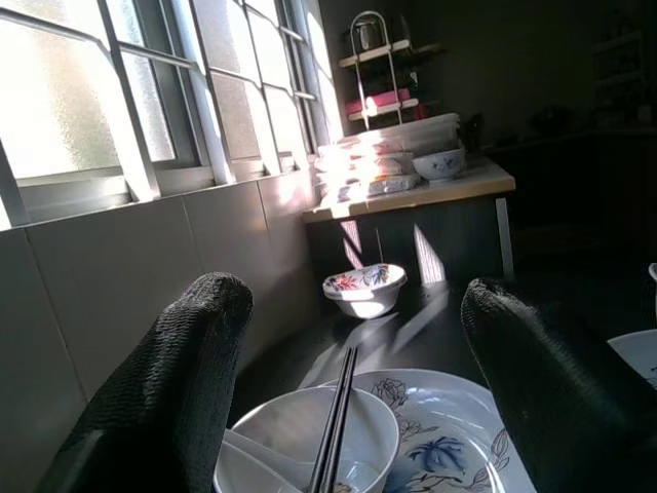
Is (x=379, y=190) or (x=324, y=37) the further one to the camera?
(x=324, y=37)

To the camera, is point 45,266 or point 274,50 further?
point 274,50

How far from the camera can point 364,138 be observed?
98.6 centimetres

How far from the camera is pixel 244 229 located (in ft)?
2.06

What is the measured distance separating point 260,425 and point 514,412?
0.950 ft

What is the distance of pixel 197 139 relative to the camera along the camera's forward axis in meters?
0.69

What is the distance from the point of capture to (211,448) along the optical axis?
7.5 cm

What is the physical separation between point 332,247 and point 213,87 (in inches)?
14.56

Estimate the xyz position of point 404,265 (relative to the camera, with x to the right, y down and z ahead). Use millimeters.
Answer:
(151, 36, 821)

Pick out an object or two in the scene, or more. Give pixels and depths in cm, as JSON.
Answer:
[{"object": "small bowl", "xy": [309, 447], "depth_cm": 32.9}]

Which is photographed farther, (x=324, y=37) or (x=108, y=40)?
(x=324, y=37)

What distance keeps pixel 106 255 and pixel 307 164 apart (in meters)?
0.72

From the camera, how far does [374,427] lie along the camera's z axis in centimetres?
31.6

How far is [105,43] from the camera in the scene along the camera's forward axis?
19.15 inches

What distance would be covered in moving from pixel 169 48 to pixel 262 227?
1.057 ft

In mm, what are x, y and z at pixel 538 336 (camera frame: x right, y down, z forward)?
(37, 15, 72)

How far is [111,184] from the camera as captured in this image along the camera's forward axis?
50.3 centimetres

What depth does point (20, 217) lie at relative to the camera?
36.3 cm
